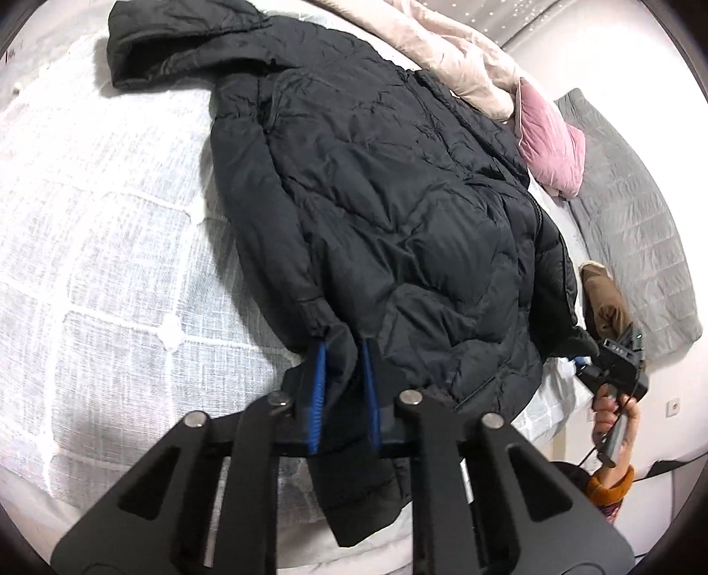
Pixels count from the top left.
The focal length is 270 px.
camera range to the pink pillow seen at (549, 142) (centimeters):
69.3
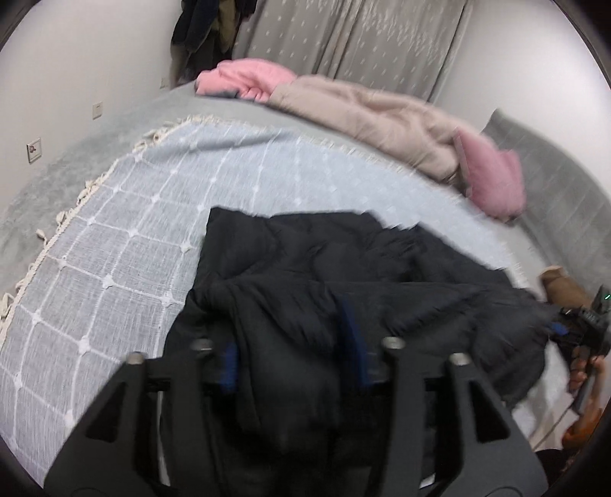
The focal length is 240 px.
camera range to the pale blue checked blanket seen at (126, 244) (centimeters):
19.9
